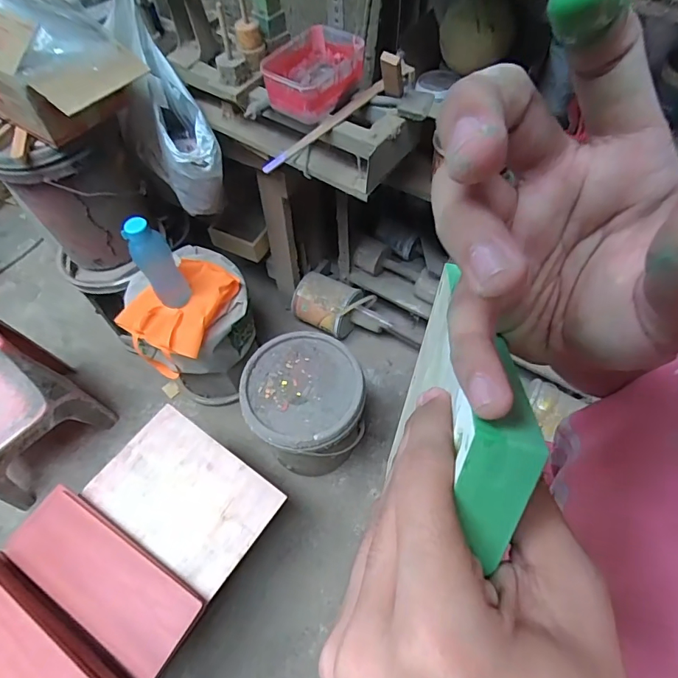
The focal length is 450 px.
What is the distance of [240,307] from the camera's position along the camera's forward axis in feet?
4.05

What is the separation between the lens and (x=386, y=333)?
160.2cm

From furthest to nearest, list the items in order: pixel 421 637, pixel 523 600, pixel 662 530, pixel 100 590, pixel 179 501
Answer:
pixel 179 501 > pixel 100 590 > pixel 662 530 > pixel 523 600 > pixel 421 637

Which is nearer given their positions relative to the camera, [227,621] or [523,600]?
[523,600]

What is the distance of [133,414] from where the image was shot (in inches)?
59.90

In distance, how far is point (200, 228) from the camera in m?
1.89

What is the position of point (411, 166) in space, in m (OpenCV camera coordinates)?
(0.188, -0.448, 1.165)

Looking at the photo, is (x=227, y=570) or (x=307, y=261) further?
(x=307, y=261)

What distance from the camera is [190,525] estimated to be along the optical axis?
3.379 ft

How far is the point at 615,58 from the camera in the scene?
0.12m

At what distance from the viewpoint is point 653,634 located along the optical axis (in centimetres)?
19.8

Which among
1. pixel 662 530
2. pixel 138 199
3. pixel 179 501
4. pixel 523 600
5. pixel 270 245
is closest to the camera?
pixel 523 600

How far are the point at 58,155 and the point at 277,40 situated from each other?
0.55 metres

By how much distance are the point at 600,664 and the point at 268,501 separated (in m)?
0.99

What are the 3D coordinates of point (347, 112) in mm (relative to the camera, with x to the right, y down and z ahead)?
(18, -478, 949)

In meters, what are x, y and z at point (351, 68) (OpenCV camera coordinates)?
(0.026, -0.555, 0.920)

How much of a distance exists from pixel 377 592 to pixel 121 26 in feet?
4.17

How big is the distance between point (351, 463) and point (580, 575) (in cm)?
131.3

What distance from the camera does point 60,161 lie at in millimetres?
1011

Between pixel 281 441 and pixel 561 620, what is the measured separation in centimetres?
97.7

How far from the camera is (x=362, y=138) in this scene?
0.87 meters

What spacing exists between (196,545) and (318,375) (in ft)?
1.57
